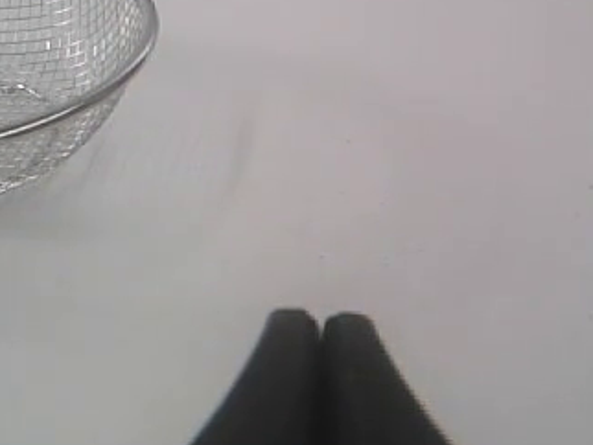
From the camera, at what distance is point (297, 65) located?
0.500m

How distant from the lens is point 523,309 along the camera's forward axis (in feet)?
1.186

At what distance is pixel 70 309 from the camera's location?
0.351 meters

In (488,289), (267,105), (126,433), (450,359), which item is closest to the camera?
(126,433)

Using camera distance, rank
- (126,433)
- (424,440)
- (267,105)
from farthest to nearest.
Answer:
(267,105), (126,433), (424,440)

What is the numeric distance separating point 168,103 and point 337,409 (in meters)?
0.386

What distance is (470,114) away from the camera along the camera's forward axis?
0.469m

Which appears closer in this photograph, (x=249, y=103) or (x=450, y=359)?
(x=450, y=359)

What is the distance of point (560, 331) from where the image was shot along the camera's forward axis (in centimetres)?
35.4

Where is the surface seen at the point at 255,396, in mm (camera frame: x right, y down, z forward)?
(-4, 18, 96)

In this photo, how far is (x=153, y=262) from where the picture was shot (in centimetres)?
37.4

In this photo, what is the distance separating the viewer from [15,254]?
37.3 centimetres

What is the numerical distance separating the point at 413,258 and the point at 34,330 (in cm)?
15.2

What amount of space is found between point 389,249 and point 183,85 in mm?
160

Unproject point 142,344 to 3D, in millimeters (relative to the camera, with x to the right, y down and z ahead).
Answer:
(-56, 44, 339)

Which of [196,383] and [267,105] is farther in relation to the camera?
[267,105]

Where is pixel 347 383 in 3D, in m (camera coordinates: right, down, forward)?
(0.005, 0.017, 0.098)

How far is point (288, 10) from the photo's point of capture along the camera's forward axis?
0.554m

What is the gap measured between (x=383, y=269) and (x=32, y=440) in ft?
0.488

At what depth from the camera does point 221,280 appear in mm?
367

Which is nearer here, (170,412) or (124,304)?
(170,412)

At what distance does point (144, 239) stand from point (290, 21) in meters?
0.212

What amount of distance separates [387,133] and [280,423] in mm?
371
